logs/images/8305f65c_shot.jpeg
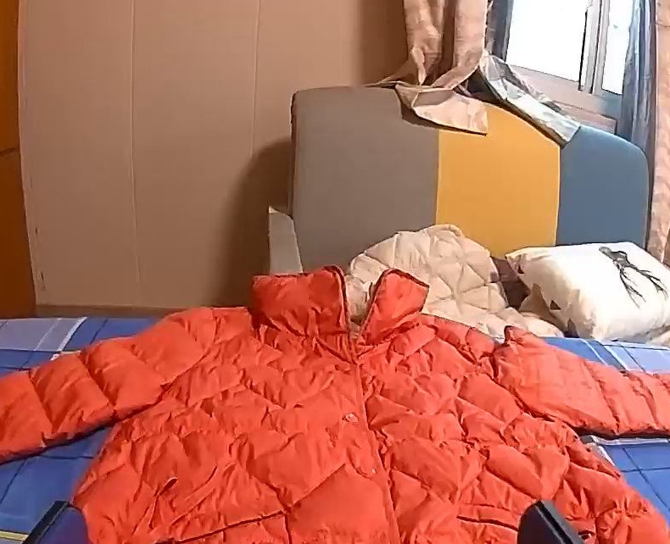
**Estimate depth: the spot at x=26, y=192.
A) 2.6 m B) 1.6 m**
B

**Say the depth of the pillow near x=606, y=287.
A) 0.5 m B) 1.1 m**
B

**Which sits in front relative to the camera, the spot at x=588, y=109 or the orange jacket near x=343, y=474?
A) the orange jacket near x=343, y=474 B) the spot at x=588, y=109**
A

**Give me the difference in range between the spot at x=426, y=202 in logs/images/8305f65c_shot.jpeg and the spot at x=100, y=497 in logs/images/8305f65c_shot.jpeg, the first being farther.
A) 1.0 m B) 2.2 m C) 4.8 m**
A

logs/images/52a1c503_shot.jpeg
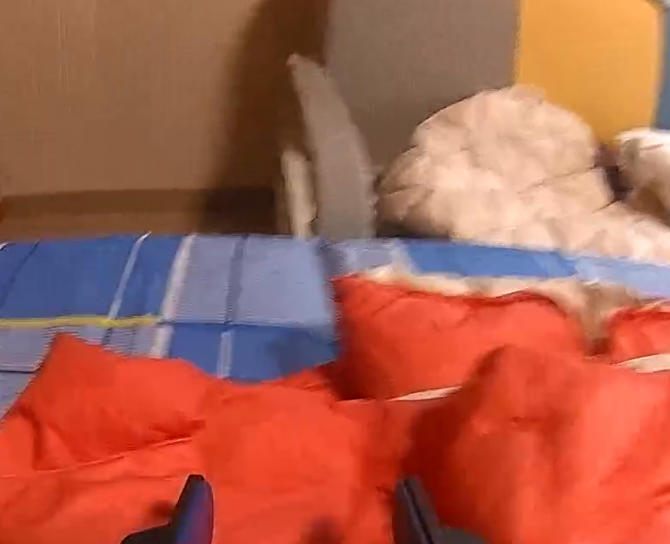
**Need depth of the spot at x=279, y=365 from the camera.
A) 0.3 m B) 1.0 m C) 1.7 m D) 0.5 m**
A

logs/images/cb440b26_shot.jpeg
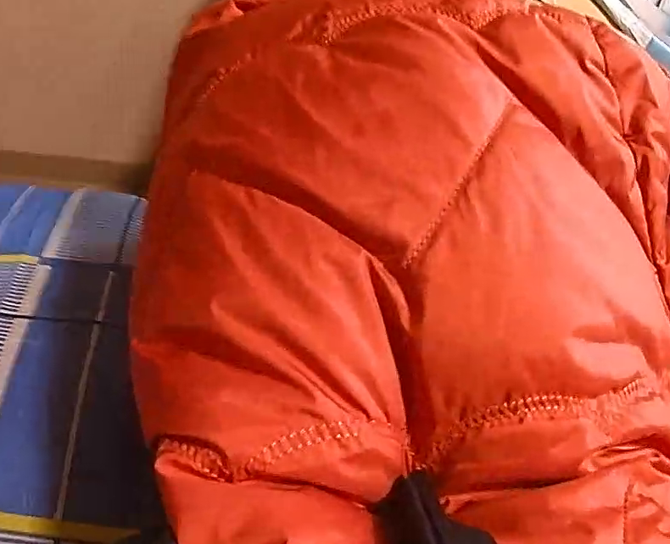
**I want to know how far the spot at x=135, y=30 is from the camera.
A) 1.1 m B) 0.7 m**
A

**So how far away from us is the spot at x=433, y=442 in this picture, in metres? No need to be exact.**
0.1 m

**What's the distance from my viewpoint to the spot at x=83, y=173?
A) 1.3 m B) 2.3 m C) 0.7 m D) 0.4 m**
A

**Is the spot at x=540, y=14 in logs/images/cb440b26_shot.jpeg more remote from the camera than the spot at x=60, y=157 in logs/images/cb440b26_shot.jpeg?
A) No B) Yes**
A

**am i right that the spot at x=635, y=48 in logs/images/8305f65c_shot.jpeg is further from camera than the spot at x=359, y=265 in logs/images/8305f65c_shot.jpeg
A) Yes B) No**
A

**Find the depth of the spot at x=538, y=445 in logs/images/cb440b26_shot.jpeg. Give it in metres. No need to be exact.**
0.1 m

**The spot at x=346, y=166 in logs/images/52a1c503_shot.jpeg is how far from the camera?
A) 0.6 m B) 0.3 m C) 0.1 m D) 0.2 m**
A

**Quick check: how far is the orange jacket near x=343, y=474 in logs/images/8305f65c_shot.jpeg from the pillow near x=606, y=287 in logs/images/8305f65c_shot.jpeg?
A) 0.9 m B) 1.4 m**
A

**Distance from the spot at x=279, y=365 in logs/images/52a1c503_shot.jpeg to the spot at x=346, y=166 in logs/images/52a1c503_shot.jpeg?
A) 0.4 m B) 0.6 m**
A

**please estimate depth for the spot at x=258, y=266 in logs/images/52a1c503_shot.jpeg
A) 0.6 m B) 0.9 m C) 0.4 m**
C

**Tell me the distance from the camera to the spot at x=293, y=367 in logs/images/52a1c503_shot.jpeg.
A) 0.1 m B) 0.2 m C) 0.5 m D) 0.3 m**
D

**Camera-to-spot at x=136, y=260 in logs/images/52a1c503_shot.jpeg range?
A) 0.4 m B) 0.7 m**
A

